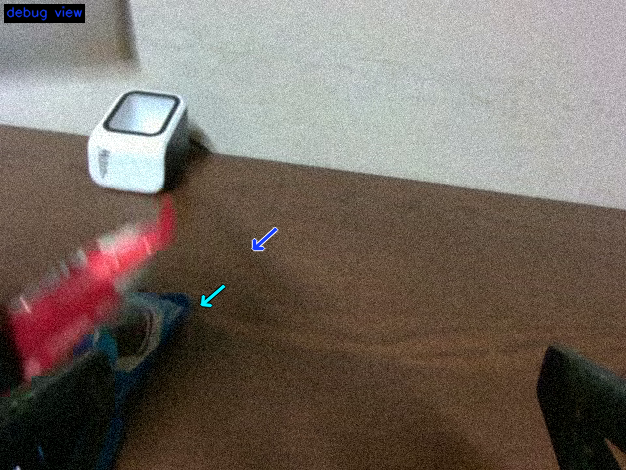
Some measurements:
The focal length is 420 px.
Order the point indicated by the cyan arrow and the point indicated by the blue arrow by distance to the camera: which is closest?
the point indicated by the cyan arrow

